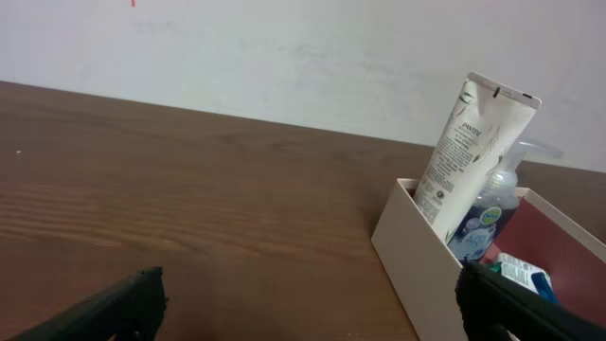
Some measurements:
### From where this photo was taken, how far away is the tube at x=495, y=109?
approx. 9.6 in

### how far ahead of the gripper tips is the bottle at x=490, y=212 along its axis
approx. 7.6 in

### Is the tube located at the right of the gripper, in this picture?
yes

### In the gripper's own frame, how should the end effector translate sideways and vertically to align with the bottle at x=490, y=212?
7.5 in right and 4.1 in down

